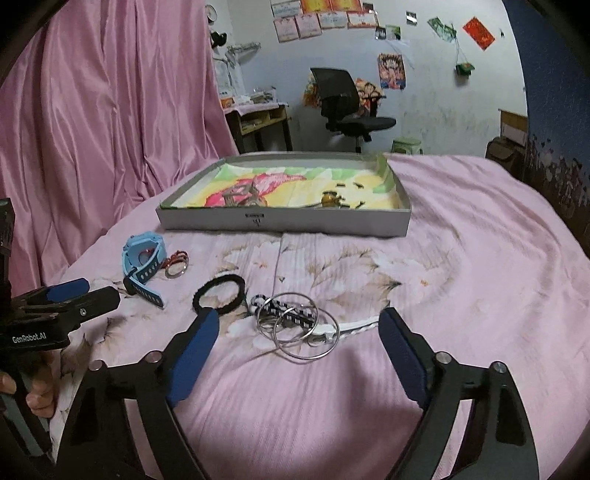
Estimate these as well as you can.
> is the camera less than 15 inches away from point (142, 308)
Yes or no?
Yes.
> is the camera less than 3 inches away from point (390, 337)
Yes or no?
No.
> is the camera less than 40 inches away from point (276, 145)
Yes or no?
No.
